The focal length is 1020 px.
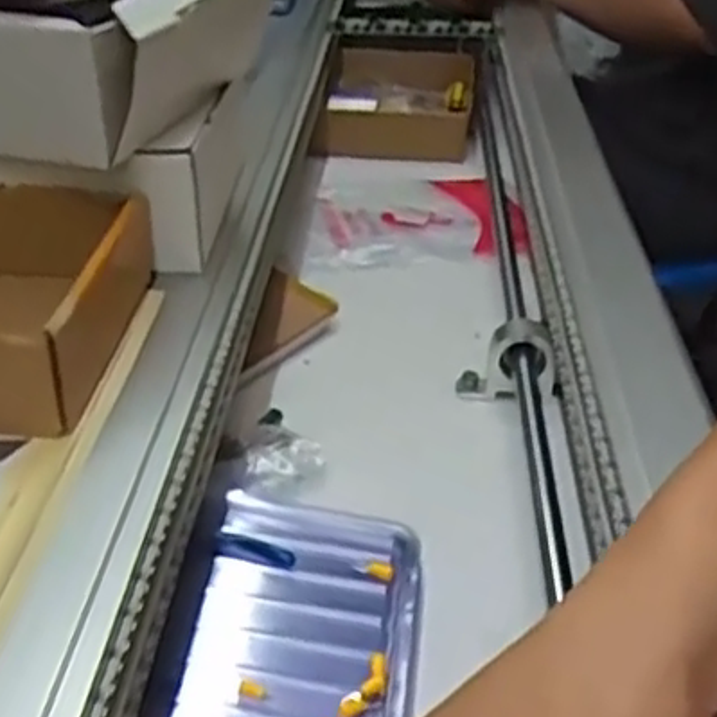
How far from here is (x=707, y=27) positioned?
3.411 feet

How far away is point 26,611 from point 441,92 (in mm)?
942

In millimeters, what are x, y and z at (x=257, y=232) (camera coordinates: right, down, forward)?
(-65, -81, 666)

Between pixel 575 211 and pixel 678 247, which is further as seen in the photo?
pixel 678 247

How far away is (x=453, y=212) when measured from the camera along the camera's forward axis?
0.91m

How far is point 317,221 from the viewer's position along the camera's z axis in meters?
0.87

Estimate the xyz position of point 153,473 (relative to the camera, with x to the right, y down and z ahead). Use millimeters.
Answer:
(-85, 48, 420)

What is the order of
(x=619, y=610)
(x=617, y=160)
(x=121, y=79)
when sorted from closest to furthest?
(x=619, y=610)
(x=121, y=79)
(x=617, y=160)

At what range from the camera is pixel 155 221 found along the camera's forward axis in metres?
0.53

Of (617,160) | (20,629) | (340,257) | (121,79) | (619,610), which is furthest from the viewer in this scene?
(617,160)

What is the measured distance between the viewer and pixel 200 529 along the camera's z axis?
0.48 metres

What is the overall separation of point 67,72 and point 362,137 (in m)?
0.56

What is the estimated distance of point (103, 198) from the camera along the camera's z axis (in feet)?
1.70

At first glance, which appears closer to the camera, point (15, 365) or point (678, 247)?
point (15, 365)

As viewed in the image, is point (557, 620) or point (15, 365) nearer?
point (557, 620)

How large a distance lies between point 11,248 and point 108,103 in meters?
0.11

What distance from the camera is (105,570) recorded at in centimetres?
35.8

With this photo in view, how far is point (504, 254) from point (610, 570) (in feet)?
1.70

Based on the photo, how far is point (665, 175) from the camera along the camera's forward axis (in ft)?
4.21

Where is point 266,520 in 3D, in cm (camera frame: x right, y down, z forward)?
(-4.7, 8.3, 52.0)

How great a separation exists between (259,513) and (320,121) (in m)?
0.58

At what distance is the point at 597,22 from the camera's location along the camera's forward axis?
1.11 m

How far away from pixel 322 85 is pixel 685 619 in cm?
84.6
